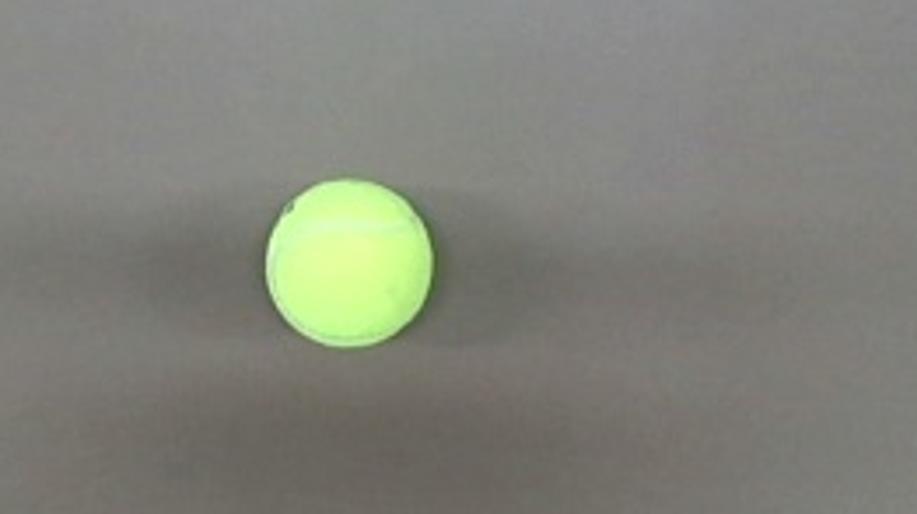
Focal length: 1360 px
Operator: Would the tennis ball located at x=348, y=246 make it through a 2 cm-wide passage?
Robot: No
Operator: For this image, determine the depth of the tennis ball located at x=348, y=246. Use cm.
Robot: 44.6 cm, roughly.
